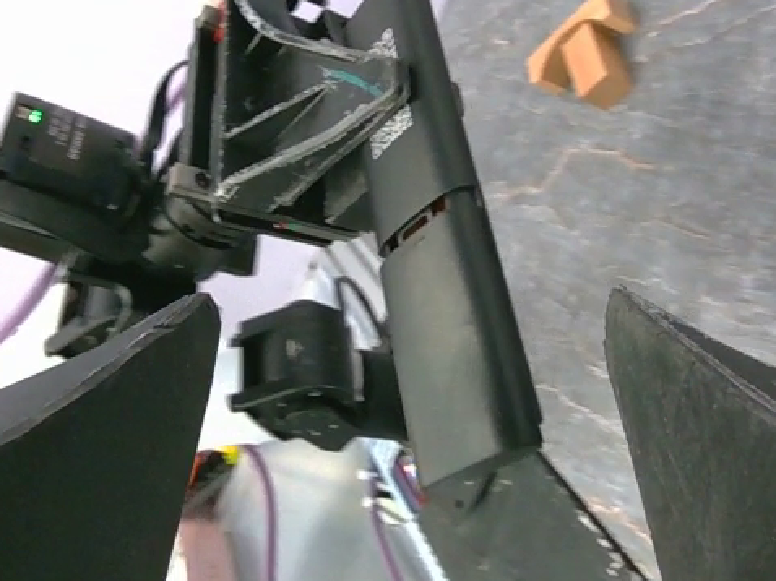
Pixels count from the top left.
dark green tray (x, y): Not visible
